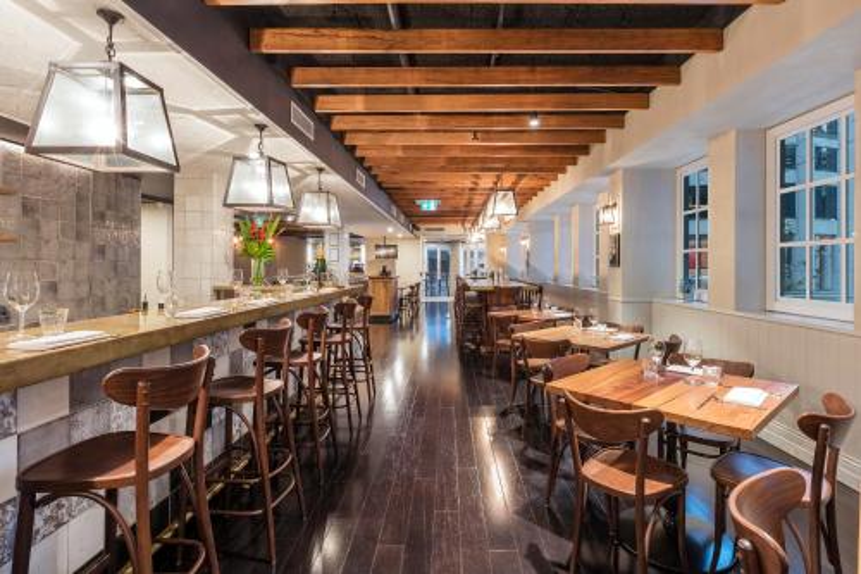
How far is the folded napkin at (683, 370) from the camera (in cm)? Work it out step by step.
Edges: (666, 368), (701, 372)
Actual size ≈ 20.5 cm
Size in the image = √((701 − 666)² + (372 − 368)²) = 35 px
Focal length ≈ 510 px
Depth = focal length × actual size ÷ size in the image = 510 × 20.5 ÷ 35 = 298.7 cm
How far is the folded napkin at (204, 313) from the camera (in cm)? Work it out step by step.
Edges: (174, 317), (224, 308)
Actual size ≈ 28.4 cm
Size in the image = √((224 − 174)² + (317 − 308)²) = 51 px
Depth = focal length × actual size ÷ size in the image = 510 × 28.4 ÷ 51 = 284.0 cm
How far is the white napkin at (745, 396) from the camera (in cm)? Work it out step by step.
Edges: (724, 393), (766, 398)
Actual size ≈ 19.5 cm
Size in the image = √((766 − 724)² + (398 − 393)²) = 42 px
Depth = focal length × actual size ÷ size in the image = 510 × 19.5 ÷ 42 = 236.8 cm
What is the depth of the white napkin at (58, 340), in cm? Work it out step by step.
Edges: (7, 348), (108, 333)
Actual size ≈ 35.9 cm
Size in the image = √((108 − 7)² + (348 − 333)²) = 102 px
Depth = focal length × actual size ÷ size in the image = 510 × 35.9 ÷ 102 = 179.5 cm
